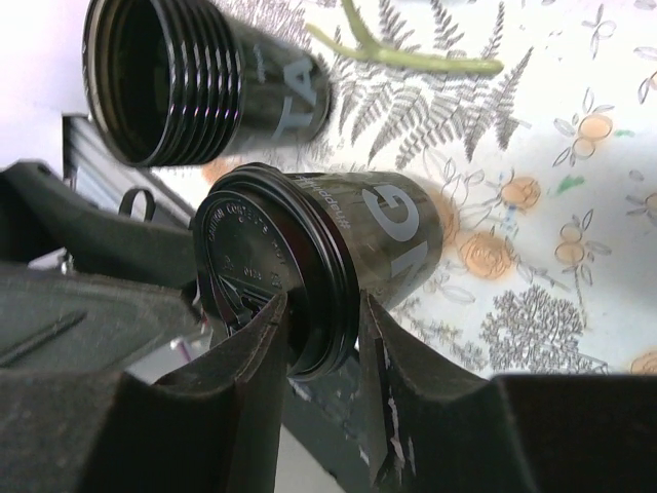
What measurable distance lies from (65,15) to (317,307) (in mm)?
552

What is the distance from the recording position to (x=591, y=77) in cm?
18.3

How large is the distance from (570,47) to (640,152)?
58 mm

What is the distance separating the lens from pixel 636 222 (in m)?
0.184

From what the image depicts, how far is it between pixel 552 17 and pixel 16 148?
0.606 meters

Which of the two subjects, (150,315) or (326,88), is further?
(326,88)

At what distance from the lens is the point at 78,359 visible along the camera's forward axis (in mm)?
135

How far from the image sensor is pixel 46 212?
21.5cm

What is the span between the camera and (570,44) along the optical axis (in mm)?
186

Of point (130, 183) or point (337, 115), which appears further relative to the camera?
point (130, 183)

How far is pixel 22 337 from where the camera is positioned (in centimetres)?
13.0

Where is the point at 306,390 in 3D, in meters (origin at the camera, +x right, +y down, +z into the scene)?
(-0.020, 0.123, 0.354)

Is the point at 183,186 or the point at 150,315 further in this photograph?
the point at 183,186

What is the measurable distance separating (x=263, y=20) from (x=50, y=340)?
10.49 inches

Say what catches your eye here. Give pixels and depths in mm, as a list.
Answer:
- takeout coffee (400,231): 179 mm
- open black cup (206,82): 182 mm

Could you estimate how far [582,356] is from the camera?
209mm

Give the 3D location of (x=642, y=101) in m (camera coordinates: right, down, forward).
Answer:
(0.137, -0.065, 0.174)

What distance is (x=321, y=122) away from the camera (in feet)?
0.900
